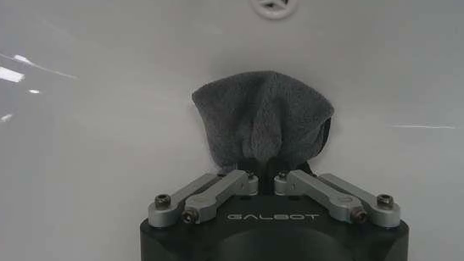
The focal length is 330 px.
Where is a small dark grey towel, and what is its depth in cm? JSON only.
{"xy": [280, 124], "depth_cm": 19.2}
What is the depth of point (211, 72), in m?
0.241
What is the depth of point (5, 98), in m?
0.252
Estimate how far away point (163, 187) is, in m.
0.230
